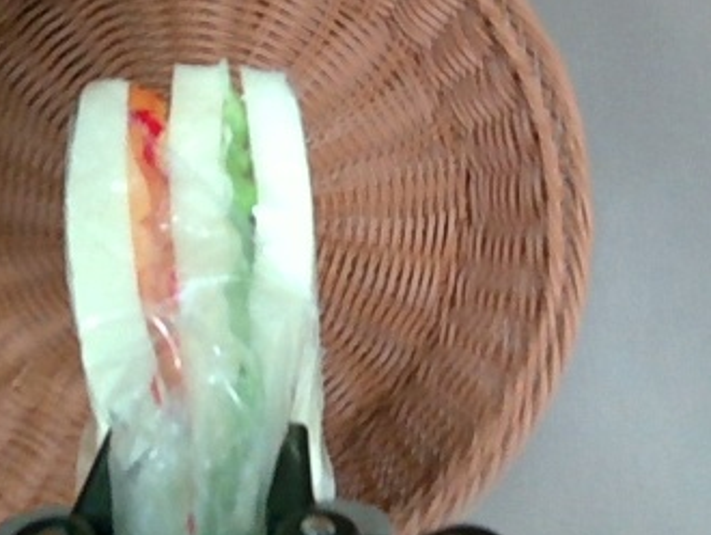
> I want to know how far the spot at pixel (x=535, y=29) is from the camera.
Options: 13.8 centimeters | 61.4 centimeters | 29.1 centimeters
29.1 centimeters
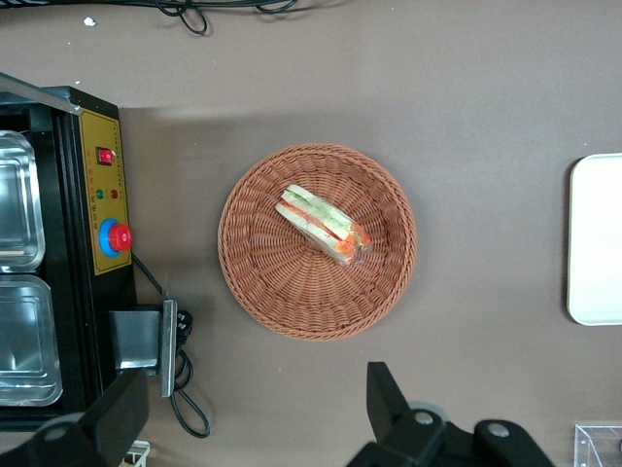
> I want to know how far the spot at pixel (x=472, y=349) is from the camera.
Options: 61.3 centimeters | 117.7 centimeters
61.3 centimeters
